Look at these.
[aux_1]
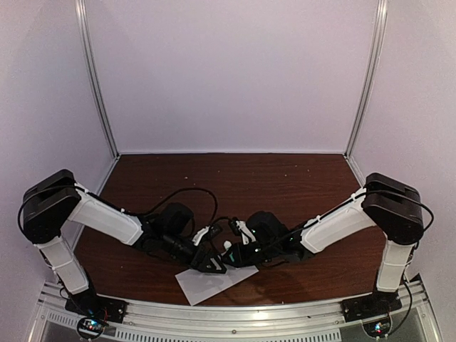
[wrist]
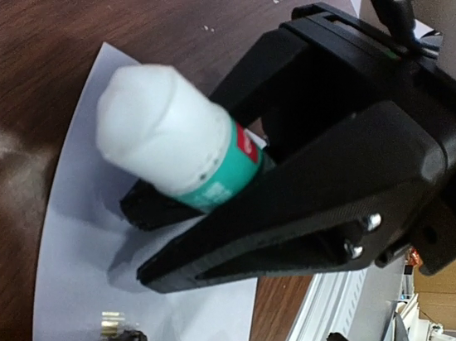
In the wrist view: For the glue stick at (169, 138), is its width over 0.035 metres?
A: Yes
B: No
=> B
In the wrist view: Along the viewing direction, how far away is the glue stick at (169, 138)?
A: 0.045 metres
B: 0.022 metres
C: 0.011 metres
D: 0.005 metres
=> A
